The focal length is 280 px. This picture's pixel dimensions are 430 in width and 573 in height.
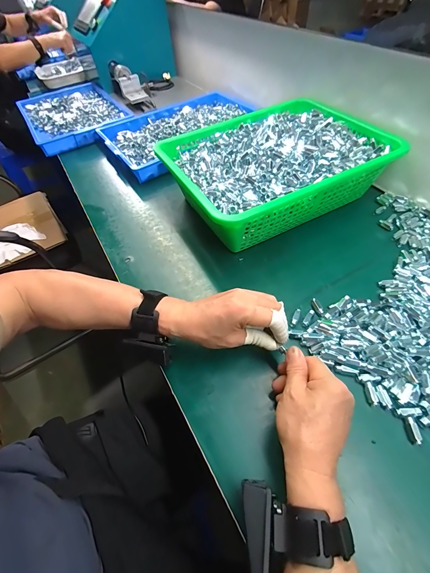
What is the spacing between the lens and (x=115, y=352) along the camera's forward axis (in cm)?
120.1

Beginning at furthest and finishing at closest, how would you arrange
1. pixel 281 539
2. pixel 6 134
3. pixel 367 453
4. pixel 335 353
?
pixel 6 134, pixel 335 353, pixel 367 453, pixel 281 539

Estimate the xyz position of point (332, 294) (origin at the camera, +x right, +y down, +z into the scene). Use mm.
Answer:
(187, 13, 443)

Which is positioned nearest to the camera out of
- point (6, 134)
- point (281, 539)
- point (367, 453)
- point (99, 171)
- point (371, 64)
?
point (281, 539)

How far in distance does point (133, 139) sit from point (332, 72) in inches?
20.23

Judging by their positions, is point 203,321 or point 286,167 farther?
point 286,167

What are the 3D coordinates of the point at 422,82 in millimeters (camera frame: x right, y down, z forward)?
(358, -352, 478)

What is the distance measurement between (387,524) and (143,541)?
1.145ft

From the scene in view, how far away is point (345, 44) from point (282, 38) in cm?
21.0

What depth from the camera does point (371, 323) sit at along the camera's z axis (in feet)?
1.281

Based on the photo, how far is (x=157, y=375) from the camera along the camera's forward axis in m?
1.108

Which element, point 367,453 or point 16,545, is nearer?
point 16,545

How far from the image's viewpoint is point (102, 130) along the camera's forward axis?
31.33 inches

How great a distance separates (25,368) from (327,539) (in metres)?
1.354

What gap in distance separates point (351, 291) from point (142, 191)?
0.519m

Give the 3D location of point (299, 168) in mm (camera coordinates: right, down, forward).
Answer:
(154, -215, 506)

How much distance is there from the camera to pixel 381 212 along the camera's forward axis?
550 millimetres

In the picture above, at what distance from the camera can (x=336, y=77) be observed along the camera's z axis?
0.566 m

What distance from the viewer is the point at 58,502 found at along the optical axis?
357mm

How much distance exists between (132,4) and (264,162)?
91.3 cm

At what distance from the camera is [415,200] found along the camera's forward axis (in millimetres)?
535

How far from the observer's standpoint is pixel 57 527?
32.2 centimetres

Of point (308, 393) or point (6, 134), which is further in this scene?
point (6, 134)
